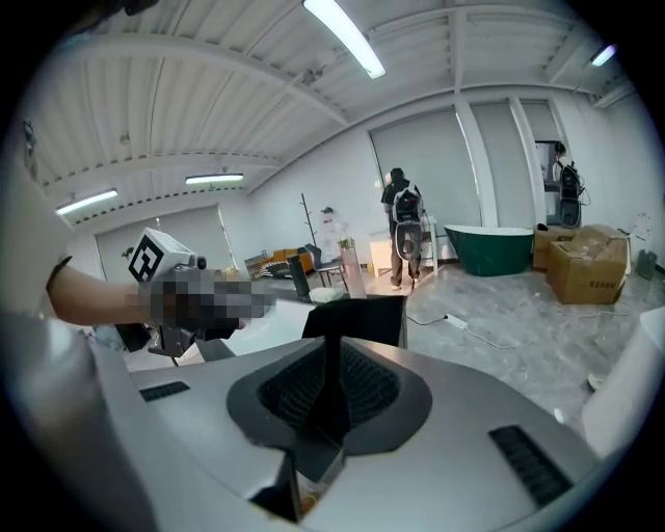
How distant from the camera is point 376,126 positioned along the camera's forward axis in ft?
7.45

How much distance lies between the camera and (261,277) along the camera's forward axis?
14.331ft

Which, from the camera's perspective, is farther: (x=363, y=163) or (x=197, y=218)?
(x=197, y=218)

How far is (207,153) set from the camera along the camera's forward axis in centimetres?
209.1

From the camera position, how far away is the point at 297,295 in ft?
2.22

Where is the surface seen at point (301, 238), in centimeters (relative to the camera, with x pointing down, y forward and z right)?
(-63.4, 398.9, -76.9)

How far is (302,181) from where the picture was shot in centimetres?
344.9

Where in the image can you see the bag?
(353, 318)

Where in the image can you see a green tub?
(500, 249)

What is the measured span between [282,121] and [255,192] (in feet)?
9.64

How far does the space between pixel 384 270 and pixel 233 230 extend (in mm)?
4538

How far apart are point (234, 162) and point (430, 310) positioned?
405.6 cm

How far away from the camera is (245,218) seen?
469.4 centimetres

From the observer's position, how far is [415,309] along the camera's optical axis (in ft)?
4.99

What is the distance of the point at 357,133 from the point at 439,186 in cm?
178.5

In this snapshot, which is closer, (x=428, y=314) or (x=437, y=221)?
(x=428, y=314)

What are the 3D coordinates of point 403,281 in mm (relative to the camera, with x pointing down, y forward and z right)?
(267, 2189, 1060)

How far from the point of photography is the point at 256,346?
0.44m

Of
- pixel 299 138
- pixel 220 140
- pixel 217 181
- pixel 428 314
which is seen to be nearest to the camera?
pixel 428 314
